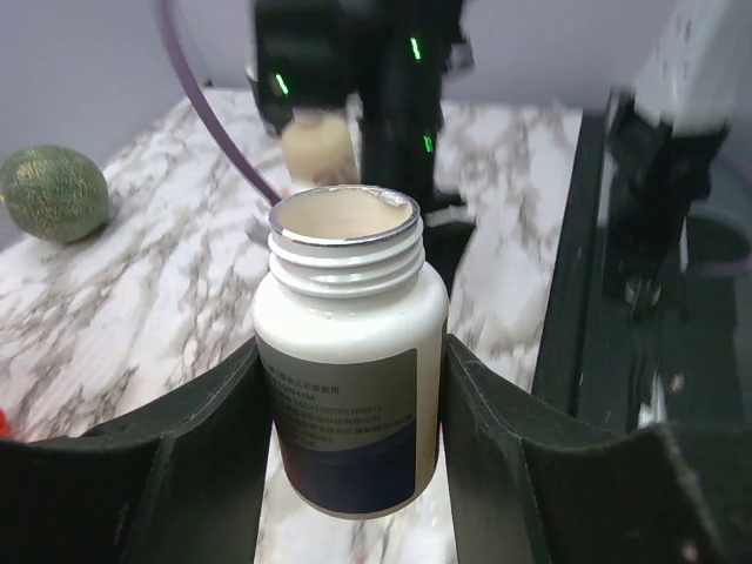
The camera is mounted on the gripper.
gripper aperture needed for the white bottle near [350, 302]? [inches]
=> 1.8 inches
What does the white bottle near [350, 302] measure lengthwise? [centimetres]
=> 8.9 centimetres
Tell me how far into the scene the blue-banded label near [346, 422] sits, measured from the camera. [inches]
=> 4.3 inches
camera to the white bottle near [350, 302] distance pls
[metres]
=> 0.100 metres
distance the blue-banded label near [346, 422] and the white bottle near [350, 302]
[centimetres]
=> 3.0 centimetres
